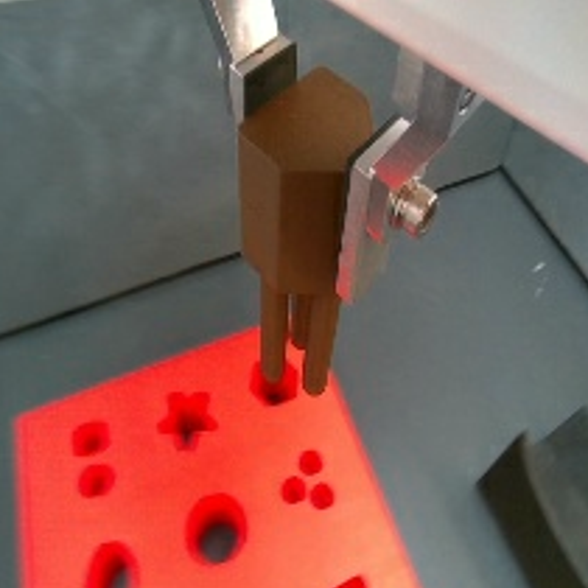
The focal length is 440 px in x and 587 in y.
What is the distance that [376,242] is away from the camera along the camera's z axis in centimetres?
13.2

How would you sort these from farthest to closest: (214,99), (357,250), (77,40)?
(214,99)
(77,40)
(357,250)

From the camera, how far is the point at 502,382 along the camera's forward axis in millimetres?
427

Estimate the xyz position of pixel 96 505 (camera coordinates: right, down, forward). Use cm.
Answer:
(-13.3, 10.7, 28.6)

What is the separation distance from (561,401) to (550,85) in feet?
1.409

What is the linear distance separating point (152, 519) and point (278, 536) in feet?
0.278

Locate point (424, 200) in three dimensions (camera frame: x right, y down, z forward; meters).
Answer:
(0.033, -0.018, 0.112)

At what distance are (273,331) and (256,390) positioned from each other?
0.672 ft

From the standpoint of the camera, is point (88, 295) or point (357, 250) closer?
point (357, 250)

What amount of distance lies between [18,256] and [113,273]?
82mm

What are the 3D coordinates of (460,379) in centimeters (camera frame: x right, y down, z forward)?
(16.0, 6.2, 42.4)

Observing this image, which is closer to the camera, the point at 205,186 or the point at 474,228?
the point at 205,186

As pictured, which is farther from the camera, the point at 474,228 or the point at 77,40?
the point at 474,228

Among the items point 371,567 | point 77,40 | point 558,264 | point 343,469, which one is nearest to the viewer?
point 371,567

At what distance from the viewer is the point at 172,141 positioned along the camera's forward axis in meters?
0.425

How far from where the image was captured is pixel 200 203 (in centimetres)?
44.1

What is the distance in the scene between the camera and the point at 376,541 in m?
0.294

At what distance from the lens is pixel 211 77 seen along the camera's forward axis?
0.431 meters

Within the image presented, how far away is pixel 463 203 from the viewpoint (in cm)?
54.9

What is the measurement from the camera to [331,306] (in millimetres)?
163

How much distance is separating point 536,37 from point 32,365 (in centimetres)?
42.5

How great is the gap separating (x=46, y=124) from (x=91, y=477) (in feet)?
0.786

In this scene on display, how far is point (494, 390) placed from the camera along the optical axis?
16.61 inches
